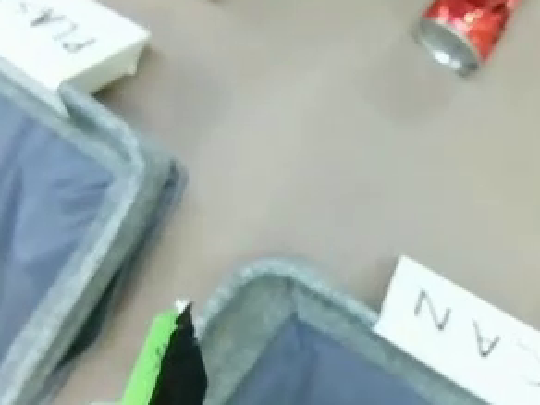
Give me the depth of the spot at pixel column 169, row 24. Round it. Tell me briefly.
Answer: It's roughly 18 inches from the lens.
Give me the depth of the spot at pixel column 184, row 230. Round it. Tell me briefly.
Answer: It's roughly 17 inches from the lens.
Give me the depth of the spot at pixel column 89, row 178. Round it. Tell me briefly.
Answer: It's roughly 17 inches from the lens.
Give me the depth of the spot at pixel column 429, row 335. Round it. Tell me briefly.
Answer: It's roughly 13 inches from the lens.
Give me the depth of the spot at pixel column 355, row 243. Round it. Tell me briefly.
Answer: It's roughly 17 inches from the lens.
